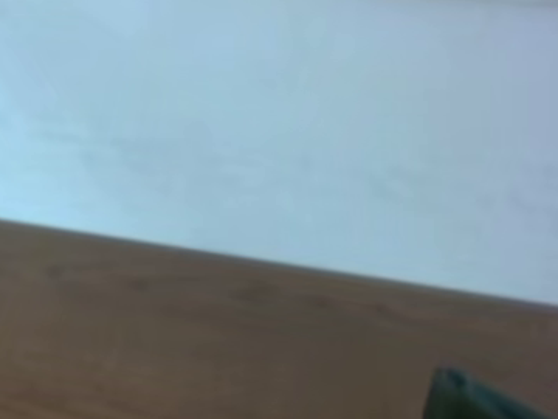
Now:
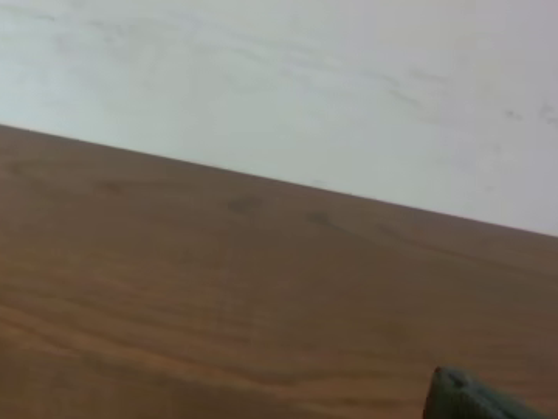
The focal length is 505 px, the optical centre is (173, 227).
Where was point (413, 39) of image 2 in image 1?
[393, 144]
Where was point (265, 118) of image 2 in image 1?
[270, 213]
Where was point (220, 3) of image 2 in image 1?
[225, 124]
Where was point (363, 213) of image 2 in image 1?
[362, 292]
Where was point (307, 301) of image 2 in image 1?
[309, 388]
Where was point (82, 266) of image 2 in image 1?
[121, 366]
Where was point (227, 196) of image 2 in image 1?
[240, 285]
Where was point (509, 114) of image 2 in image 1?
[485, 200]
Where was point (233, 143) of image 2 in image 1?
[244, 234]
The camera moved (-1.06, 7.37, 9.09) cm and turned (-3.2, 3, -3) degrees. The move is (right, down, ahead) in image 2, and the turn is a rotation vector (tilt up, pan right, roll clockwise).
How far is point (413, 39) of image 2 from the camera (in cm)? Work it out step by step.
In image 1: (393, 144)
Lens distortion: small
With the camera's turn undone = (393, 144) rotated by (3.2, -3, 3) degrees = (369, 128)
Disparity in y = 128 − 39 = 89 px
Pixels from centre = 128 − 227 = -99 px
Depth = (focal length × move down − pixels from centre × move ahead) ÷ disparity = (505 × 7.37 − (-99) × 9.09) ÷ 89 = (3721.85 − (-899.91)) ÷ 89 = 4621.76 ÷ 89 = 51.9 cm
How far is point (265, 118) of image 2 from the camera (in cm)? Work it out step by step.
In image 1: (270, 213)
Lens distortion: small
With the camera's turn undone = (270, 213) rotated by (3.2, -3, 3) degrees = (244, 189)
Disparity in y = 189 − 118 = 71 px
Pixels from centre = 189 − 227 = -38 px
Depth = (focal length × move down − pixels from centre × move ahead) ÷ disparity = (505 × 7.37 − (-38) × 9.09) ÷ 71 = (3721.85 − (-345.42)) ÷ 71 = 4067.27 ÷ 71 = 57.3 cm
